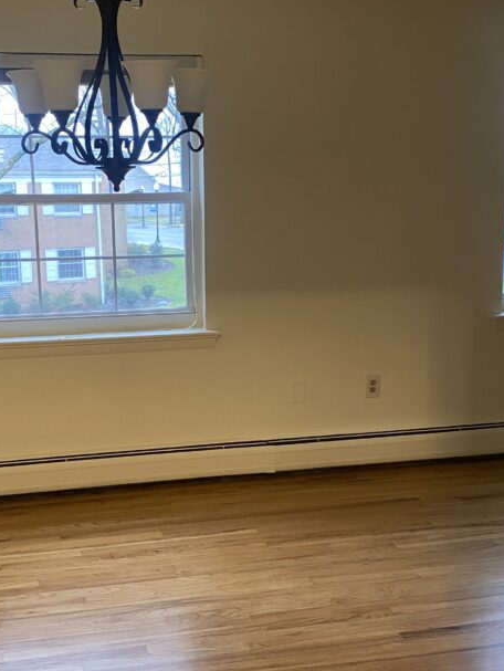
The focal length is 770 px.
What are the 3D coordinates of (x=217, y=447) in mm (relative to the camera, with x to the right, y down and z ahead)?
(-176, 559, 3831)

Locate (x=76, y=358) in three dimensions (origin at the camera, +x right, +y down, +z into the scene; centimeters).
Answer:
(-83, 11, 359)

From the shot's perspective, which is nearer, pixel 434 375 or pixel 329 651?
pixel 329 651

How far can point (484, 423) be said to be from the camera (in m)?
4.22

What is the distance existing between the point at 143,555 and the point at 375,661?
41.4 inches

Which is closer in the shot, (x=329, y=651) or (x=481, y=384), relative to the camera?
(x=329, y=651)

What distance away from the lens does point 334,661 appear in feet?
7.66

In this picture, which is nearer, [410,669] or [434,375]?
[410,669]

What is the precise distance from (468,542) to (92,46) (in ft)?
8.76

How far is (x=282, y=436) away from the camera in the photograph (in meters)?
3.94

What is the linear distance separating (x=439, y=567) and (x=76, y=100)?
6.94ft

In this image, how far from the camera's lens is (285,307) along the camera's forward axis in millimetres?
3848

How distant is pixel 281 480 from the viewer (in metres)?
3.86

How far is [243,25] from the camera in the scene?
359 cm

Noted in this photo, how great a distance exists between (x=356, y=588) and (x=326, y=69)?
7.77 ft

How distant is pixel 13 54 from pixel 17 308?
1128 millimetres

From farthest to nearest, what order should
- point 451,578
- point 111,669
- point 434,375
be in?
point 434,375 → point 451,578 → point 111,669

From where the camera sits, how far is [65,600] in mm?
2641

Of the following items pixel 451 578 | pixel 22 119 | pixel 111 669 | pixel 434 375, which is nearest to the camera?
pixel 111 669

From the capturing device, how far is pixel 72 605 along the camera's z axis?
2612 mm

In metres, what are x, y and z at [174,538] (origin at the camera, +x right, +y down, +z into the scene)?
(-0.33, 0.85, 3.16)

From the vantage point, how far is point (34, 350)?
3.51m

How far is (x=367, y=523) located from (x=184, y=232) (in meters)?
1.60
